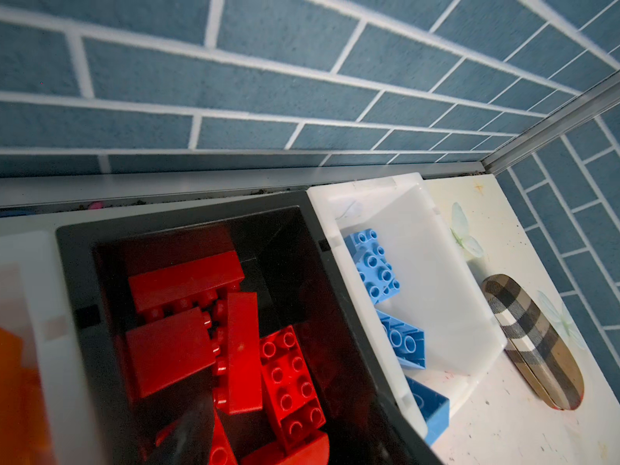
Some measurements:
(1) Should the hand be moved left or right to match up with the blue brick at pixel (367,253)? Tell me briefly.
Solution: Hmm, right.
(2) Work out how far left or right the white bin at pixel (440,303) is from the claw. Tell me briefly.
Solution: Maybe 5.0 inches to the right.
(3) Is the plaid case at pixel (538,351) located on the left relative to the gripper in this image? True or false?
Solution: false
(4) Moving forward 2 inches along where it's aimed, does the hand stay short of the blue brick at pixel (367,253)? True or false?
Solution: true
(5) What's the along-axis gap between the gripper tips and the white bin at pixel (440,303)? Tell me briefly.
Solution: About 4.5 inches, forward only.
(6) Robot, how far forward along the approach axis is the plaid case from your fingertips? Tell me briefly.
Solution: 5.9 inches forward.
